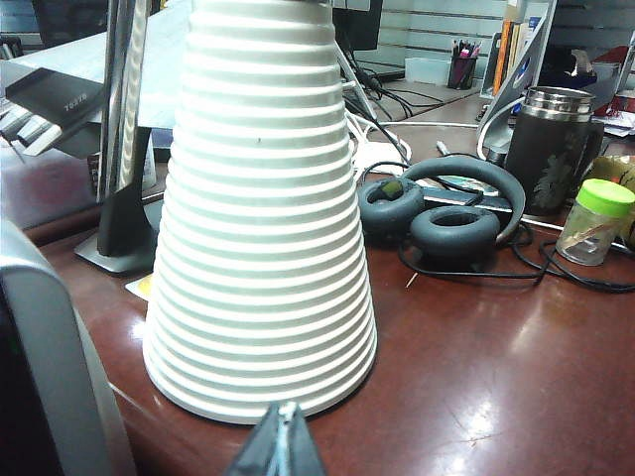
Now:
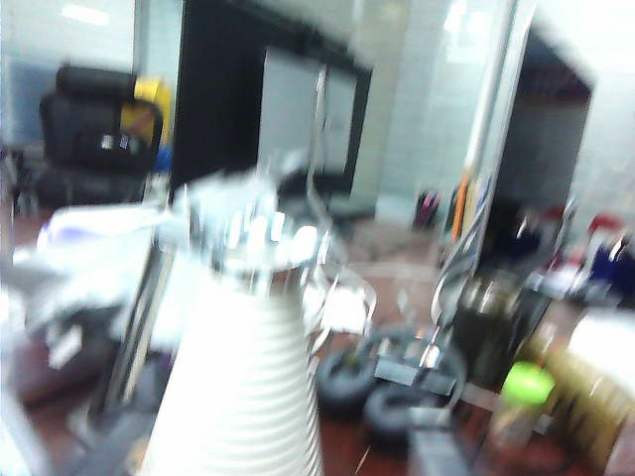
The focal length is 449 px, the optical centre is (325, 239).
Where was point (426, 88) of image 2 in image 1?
out of view
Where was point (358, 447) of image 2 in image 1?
[406, 269]
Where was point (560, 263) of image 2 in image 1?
[618, 106]
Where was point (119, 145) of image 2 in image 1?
hidden
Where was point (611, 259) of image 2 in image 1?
out of view
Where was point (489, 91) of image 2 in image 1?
out of view
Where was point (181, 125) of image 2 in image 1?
out of view
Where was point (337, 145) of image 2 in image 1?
out of view
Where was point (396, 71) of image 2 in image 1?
out of view
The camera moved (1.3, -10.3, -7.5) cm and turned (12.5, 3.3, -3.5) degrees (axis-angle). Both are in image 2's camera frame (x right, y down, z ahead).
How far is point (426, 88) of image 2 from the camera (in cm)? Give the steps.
In image 1: out of view, so can't triangulate
Depth ≈ 198.4 cm
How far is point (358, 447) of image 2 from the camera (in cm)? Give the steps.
In image 1: (406, 269)
Lens distortion: small
With the camera's turn undone = (406, 269) rotated by (-12.5, -3.3, 3.5) degrees = (377, 374)
Parallax in y = 374 − 447 = -73 px
Pixels from centre = 374 − 239 = 135 px
Depth = (focal length × move down − pixels from centre × move ahead) ÷ parallax = (449 × (-10.3) − 135 × (-7.5)) ÷ (-73) = (-4624.7 − (-1012.5)) ÷ (-73) = -3612.2 ÷ (-73) = 49.5 cm
